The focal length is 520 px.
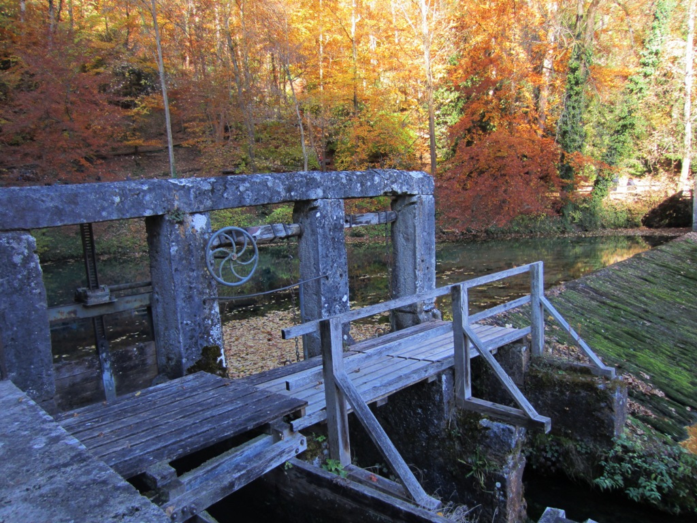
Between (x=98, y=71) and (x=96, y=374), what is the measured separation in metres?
20.2

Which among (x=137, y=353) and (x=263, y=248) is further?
(x=263, y=248)

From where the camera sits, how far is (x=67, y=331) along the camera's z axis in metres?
13.1

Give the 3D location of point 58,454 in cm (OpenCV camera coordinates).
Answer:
(-131, 87, 233)

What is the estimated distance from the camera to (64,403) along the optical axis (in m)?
5.82

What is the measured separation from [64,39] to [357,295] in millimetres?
14183

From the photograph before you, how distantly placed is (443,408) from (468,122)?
1925 centimetres

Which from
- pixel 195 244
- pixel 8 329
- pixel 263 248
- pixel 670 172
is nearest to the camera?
pixel 8 329

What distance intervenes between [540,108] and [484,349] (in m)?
21.4

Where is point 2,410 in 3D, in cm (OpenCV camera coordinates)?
(-202, 87, 301)

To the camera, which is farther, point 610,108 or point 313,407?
point 610,108

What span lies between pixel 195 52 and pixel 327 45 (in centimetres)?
666

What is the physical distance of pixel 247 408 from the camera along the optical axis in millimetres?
4363

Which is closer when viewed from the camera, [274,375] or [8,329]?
[8,329]

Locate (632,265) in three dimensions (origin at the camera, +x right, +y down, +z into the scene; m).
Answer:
(7.67, 0.10, 13.93)

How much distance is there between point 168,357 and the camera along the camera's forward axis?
5.70 metres

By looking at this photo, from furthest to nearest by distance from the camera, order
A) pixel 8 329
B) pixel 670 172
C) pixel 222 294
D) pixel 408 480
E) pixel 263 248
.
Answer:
1. pixel 670 172
2. pixel 263 248
3. pixel 222 294
4. pixel 8 329
5. pixel 408 480

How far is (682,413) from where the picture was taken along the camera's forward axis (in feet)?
24.2

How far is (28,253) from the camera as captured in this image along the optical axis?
4668mm

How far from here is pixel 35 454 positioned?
2.34 metres

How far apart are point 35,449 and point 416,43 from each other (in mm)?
25970

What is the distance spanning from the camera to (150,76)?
26.5 m

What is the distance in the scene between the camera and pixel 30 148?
645 inches
